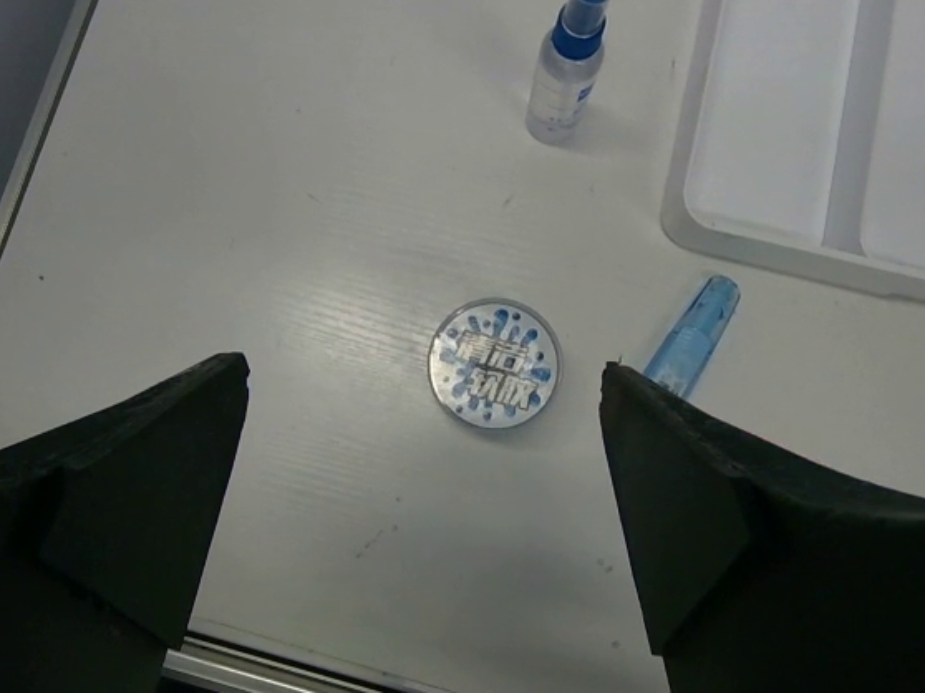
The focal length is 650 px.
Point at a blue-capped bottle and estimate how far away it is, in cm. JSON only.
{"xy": [572, 47], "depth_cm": 29.8}
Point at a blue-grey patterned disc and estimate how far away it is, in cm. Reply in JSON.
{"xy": [496, 357], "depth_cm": 30.4}
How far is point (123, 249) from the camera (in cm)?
38.8
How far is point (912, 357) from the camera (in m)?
0.366
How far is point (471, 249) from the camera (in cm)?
38.3
